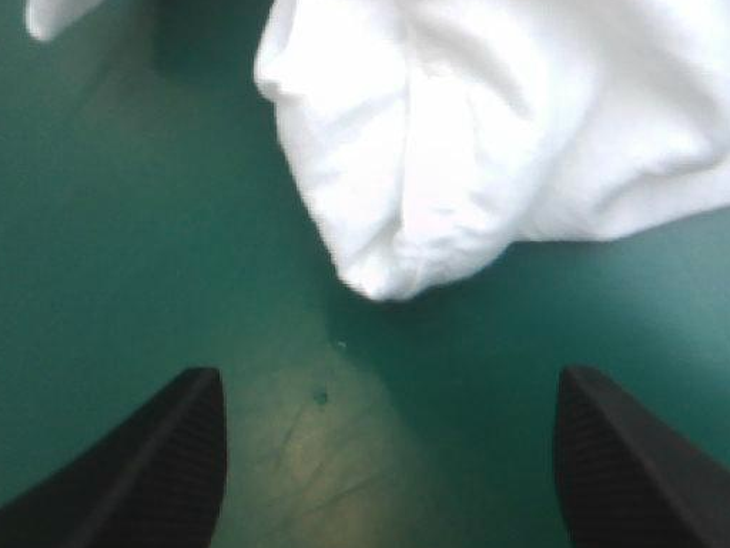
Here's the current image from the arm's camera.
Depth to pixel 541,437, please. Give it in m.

0.15 meters.

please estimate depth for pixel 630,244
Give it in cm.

15 centimeters.

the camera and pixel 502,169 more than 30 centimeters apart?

No.

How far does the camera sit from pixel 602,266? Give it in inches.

6 inches.

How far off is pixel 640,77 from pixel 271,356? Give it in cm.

10 centimeters.

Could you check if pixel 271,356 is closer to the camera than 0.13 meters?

No.

